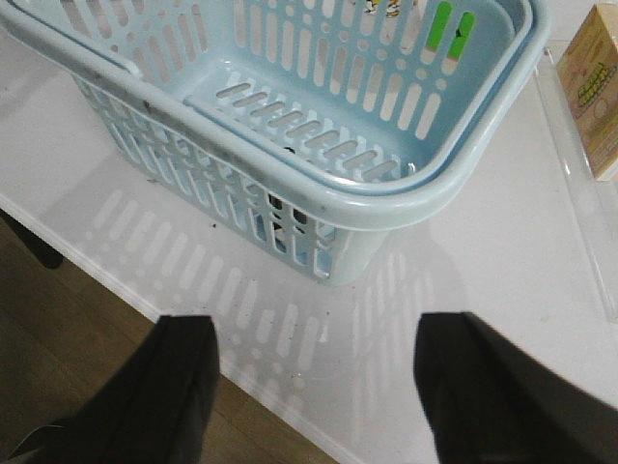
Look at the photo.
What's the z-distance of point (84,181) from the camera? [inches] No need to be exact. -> ~17 in
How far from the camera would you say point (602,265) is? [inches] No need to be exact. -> ~17 in
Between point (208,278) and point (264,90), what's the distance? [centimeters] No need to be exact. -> ~21 cm
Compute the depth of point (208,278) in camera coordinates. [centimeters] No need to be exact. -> ~40 cm
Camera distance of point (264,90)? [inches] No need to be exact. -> ~20 in
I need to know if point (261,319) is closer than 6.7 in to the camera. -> no
